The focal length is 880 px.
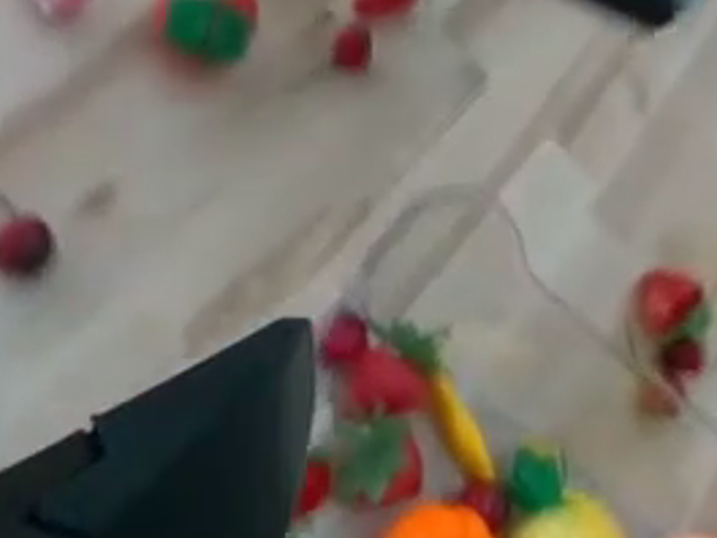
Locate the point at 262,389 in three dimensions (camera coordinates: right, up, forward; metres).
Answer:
(-0.009, -0.012, 0.090)

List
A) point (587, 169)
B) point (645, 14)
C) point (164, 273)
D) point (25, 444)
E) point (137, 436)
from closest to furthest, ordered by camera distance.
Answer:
point (137, 436), point (645, 14), point (25, 444), point (164, 273), point (587, 169)

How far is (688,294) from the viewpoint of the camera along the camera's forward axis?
442 mm

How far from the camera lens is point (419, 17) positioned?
1.538 ft

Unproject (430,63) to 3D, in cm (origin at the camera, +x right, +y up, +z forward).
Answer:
(3.9, 10.9, 46.0)

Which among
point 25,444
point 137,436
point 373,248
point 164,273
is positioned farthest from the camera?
point 373,248

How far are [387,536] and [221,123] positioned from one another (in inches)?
7.54

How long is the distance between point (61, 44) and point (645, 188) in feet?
1.022

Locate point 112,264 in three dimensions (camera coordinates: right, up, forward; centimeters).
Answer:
(-9.5, 0.2, 36.7)

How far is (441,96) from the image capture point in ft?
1.498

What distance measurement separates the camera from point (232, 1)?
1.236ft

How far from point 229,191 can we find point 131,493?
13.13 inches

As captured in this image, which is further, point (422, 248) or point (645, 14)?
point (422, 248)

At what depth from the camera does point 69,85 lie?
0.385 metres

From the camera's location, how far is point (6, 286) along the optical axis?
0.351 meters

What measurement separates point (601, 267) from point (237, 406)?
400 mm

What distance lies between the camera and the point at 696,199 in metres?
0.504

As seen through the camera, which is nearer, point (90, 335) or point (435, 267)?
point (90, 335)

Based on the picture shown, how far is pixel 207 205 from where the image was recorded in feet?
1.278

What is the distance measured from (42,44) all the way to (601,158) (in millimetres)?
289

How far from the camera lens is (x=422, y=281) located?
416mm

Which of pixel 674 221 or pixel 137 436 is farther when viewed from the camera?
pixel 674 221

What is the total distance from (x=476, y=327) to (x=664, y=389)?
0.110 meters
